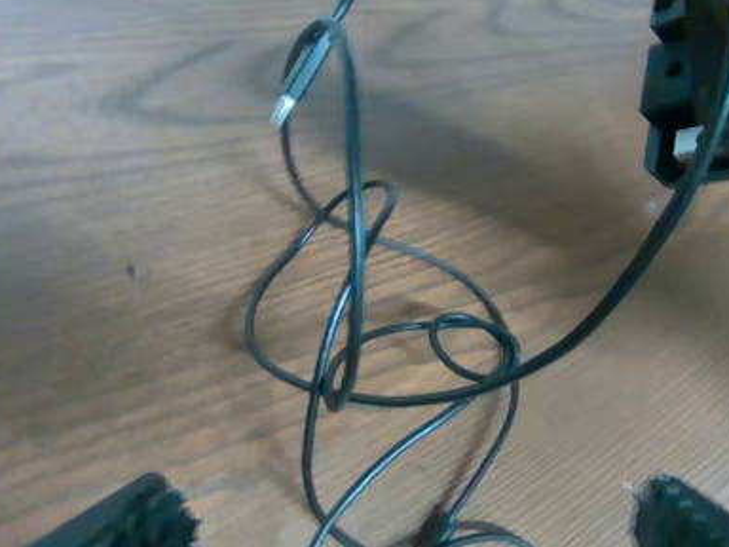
Tell which is farther away: the point at x=350, y=19 or the point at x=638, y=401.
1) the point at x=638, y=401
2) the point at x=350, y=19
=> 2
Tell which is farther away: the point at x=380, y=392 or the point at x=185, y=113.
1) the point at x=185, y=113
2) the point at x=380, y=392
=> 1
Tell which is farther away: the point at x=498, y=50 or the point at x=380, y=306.
1) the point at x=498, y=50
2) the point at x=380, y=306
=> 1
Depth estimate for the point at x=152, y=433, please.
1) 0.524 meters
2) 0.182 meters
3) 0.889 meters
4) 0.308 meters
=> 4
